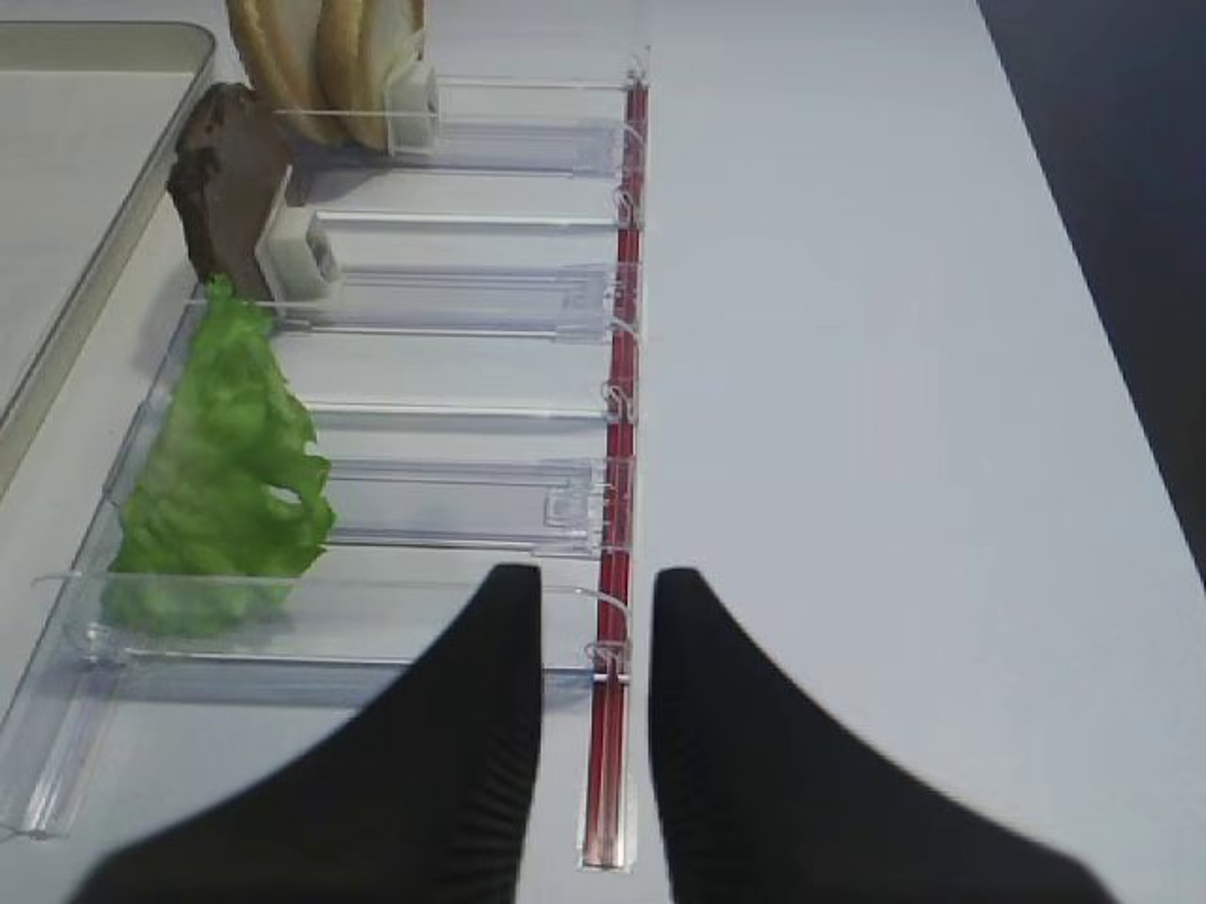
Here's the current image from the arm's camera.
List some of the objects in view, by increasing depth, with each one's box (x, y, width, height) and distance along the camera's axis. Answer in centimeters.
green lettuce leaf: [102, 277, 233, 358], 28.0 cm
bread slice: [226, 0, 121, 143], 39.4 cm
bread slice: [318, 0, 108, 151], 39.4 cm
clear acrylic rack: [0, 0, 648, 870], 40.1 cm
white tray: [0, 23, 215, 470], 48.9 cm

